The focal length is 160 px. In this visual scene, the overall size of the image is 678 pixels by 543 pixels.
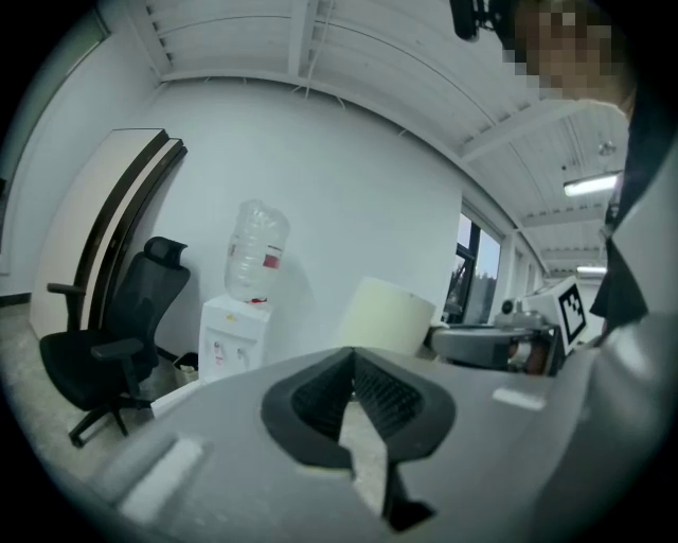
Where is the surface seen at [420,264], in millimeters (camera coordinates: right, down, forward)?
(697, -56, 1361)

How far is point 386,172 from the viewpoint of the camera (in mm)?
1245

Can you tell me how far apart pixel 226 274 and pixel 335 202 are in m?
0.869

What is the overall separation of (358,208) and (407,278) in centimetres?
71.5

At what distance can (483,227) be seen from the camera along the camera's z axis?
1.996 meters

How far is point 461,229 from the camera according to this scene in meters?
1.911

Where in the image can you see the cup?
(386, 316)

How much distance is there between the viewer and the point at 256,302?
0.671 metres

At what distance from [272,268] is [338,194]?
77.2cm

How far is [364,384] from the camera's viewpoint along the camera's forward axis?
8.6 centimetres

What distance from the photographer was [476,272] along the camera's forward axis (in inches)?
79.81

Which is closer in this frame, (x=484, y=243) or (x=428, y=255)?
(x=428, y=255)

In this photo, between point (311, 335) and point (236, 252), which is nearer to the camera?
point (236, 252)

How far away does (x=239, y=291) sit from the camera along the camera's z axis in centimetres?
63.3

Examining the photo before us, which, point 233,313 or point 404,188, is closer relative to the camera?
point 233,313

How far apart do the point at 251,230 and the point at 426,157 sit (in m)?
1.814

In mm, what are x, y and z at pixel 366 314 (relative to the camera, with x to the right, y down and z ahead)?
(19, 36, 129)

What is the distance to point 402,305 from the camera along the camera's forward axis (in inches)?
4.71
